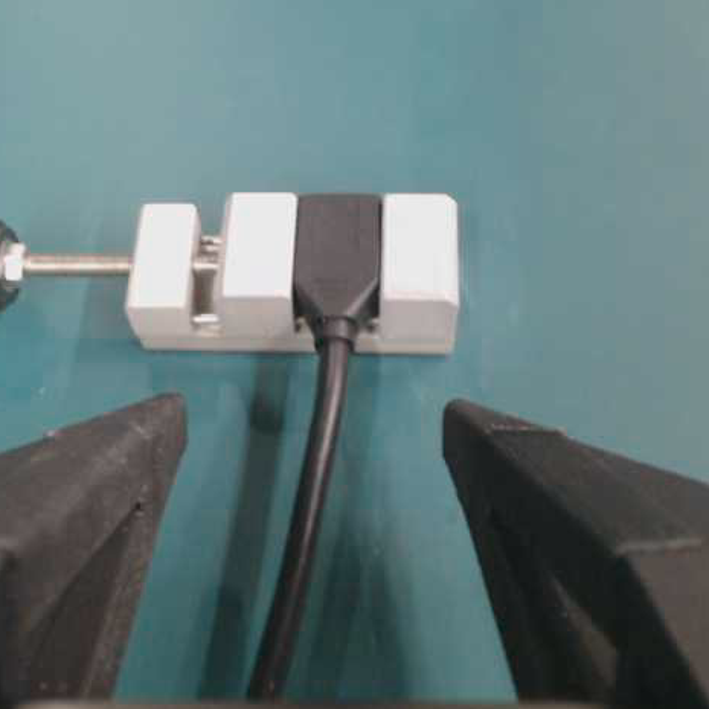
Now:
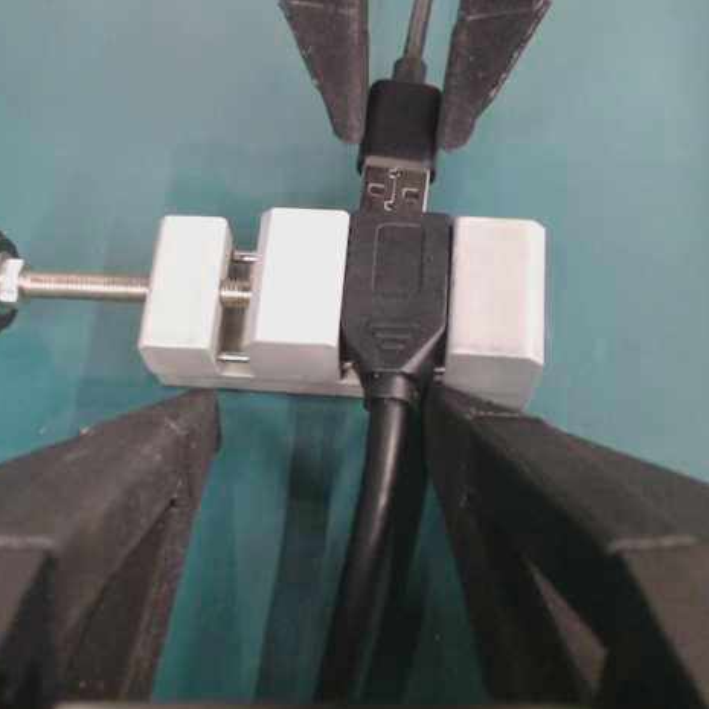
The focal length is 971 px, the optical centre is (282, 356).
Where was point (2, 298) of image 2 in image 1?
[8, 277]
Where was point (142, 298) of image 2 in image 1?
[127, 272]
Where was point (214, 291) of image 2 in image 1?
[187, 263]
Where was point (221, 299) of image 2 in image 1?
[193, 270]
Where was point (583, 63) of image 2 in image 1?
[501, 66]
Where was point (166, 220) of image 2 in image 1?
[145, 207]
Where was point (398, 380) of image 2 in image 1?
[341, 323]
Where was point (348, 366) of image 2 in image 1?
[301, 321]
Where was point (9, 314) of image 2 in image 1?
[15, 291]
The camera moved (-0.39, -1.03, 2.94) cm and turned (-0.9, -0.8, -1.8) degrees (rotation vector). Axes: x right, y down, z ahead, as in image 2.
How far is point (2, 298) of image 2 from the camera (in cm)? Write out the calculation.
In image 1: (8, 277)
Lens distortion: small
Without the rotation = (8, 277) rotated by (0.9, 0.8, 1.8) degrees = (25, 254)
Parallax in y = 254 - 298 = -44 px
Pixels from centre = 254 - 356 = -102 px
Depth = (focal length * move down - pixels from centre * move ahead) / parallax = (971 * (-1.03) - (-102) * 2.94) / (-44) = (-1000.13 - (-299.88)) / (-44) = -700.25 / (-44) = 15.9 cm
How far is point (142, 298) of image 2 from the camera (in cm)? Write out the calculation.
In image 1: (127, 272)
Lens distortion: small
Without the rotation = (127, 272) rotated by (0.9, 0.8, 1.8) degrees = (144, 252)
Parallax in y = 252 - 298 = -46 px
Pixels from centre = 252 - 356 = -104 px
Depth = (focal length * move down - pixels from centre * move ahead) / parallax = (971 * (-1.03) - (-104) * 2.94) / (-46) = (-1000.13 - (-305.76)) / (-46) = -694.37 / (-46) = 15.1 cm
